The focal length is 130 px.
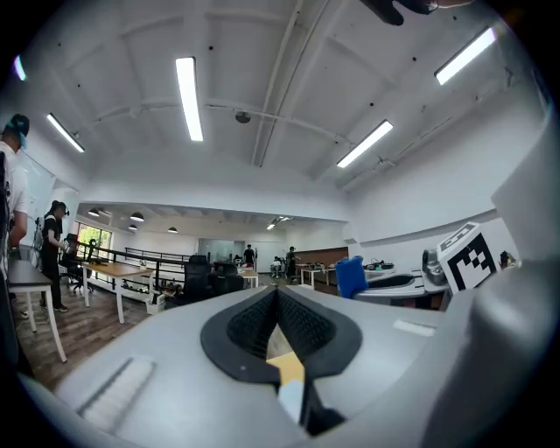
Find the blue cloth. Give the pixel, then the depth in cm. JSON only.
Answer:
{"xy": [352, 275], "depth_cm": 18.1}

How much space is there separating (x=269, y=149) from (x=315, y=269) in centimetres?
386.9

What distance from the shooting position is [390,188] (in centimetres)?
277.6

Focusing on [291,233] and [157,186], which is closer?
[157,186]

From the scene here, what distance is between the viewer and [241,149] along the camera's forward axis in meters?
2.94

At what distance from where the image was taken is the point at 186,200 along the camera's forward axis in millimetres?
2575

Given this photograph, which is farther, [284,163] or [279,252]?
[279,252]

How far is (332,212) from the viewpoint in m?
3.75

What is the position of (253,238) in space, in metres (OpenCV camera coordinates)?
(-0.988, 0.705, 5.306)

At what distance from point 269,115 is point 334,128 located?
1463 millimetres

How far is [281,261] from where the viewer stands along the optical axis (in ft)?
17.75

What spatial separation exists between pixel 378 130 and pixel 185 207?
12.919 ft

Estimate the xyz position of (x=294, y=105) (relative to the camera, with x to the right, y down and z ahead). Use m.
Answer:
(0.282, -1.934, 1.779)

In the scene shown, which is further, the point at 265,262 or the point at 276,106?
the point at 265,262

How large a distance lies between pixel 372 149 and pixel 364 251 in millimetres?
2873

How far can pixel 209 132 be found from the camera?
2.40m

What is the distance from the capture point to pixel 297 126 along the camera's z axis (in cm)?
228.4

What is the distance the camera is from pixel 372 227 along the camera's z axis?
10.808 feet
